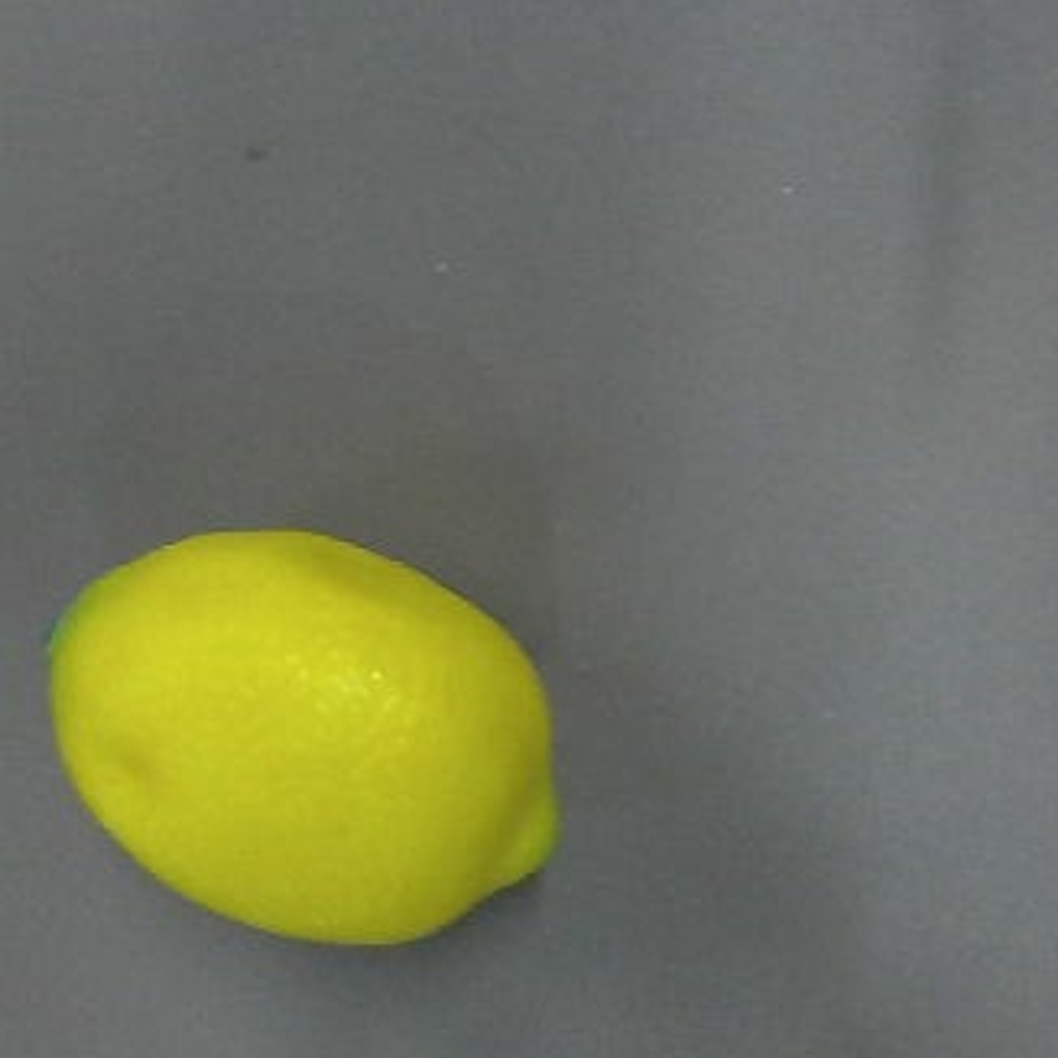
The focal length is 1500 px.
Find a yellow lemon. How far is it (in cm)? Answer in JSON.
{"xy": [303, 728], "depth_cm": 24.5}
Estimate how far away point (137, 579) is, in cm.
26.1
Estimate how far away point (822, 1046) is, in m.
0.294
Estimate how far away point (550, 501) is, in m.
0.285
